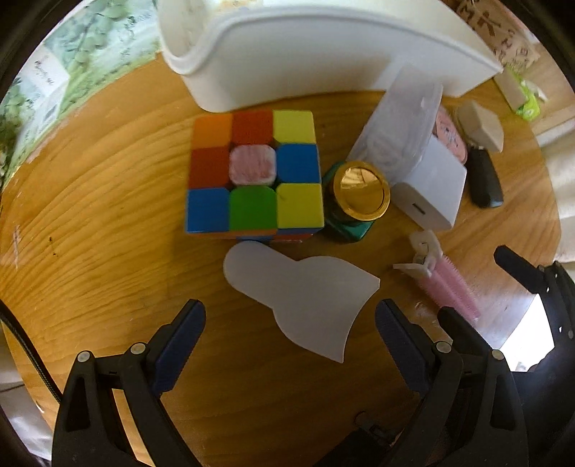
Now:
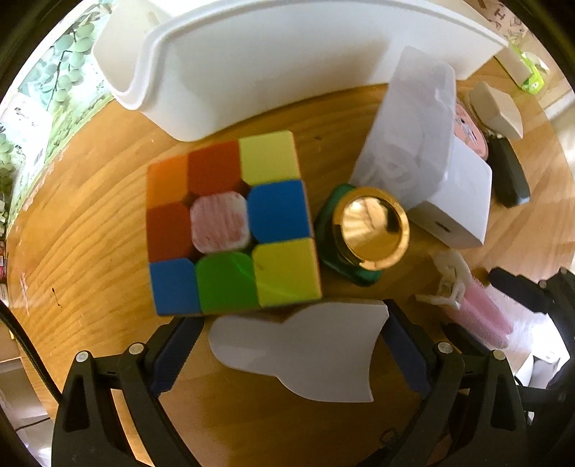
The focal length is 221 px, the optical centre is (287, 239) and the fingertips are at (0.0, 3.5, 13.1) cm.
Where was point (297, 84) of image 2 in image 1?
[313, 82]
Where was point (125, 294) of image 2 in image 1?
[135, 239]
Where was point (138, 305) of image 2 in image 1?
[147, 249]
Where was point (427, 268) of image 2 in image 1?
[403, 245]
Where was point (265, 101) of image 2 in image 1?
[285, 89]
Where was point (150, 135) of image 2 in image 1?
[176, 103]
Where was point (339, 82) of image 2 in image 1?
[346, 85]
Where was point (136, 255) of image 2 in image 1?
[151, 204]
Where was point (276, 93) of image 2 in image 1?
[295, 84]
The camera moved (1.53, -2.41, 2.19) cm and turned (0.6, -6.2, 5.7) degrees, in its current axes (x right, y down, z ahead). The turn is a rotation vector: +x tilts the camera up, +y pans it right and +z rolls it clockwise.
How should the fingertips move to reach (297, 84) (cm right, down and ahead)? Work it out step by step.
Same point in image 1: (313, 82)
Lens distortion: large, but it mostly cancels out here
Without the rotation = (313, 82) rotated by (-0.6, 6.2, -5.7) degrees = (321, 80)
Parallax in x = 321 - 297 = 24 px
Pixels from centre = 321 - 287 = 34 px
Depth = (focal length × move right - pixels from centre × move ahead) / parallax = (221 × 1.53 - 34 × 2.19) / 24 = (338.13 - 74.46) / 24 = 263.67 / 24 = 11.0 cm
Right of the camera ≈ 0.6 cm
Down from the camera ≈ -9.4 cm
Offset = (right, down, depth) - fingertips = (0.6, -9.4, 11.0) - (0.0, 3.5, 13.1) = (0.6, -12.9, -2.1) cm
Would closing now pinch that exact spot? no
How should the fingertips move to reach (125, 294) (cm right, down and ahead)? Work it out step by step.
Same point in image 1: (135, 239)
Lens distortion: too large to triangulate
Depth by eye ≈ 11.3 cm
Right of the camera ≈ -10.6 cm
Down from the camera ≈ 3.5 cm
Offset = (right, down, depth) - fingertips = (-10.6, 3.5, 11.3) - (0.0, 3.5, 13.1) = (-10.6, 0.0, -1.8) cm
Would closing now pinch that exact spot? no
